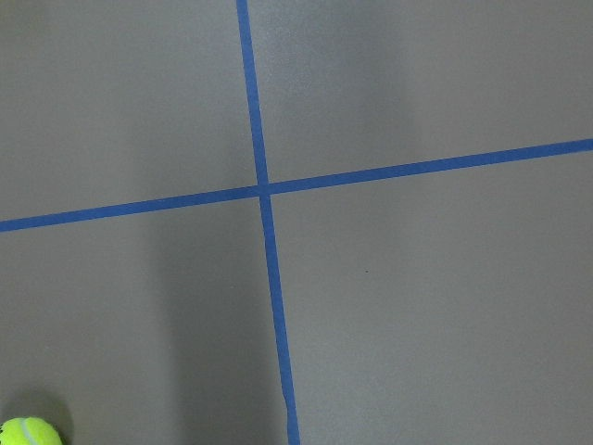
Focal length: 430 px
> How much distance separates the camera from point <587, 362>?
360 mm
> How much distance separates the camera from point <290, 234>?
381 mm
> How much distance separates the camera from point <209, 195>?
389 mm
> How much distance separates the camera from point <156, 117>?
396 mm
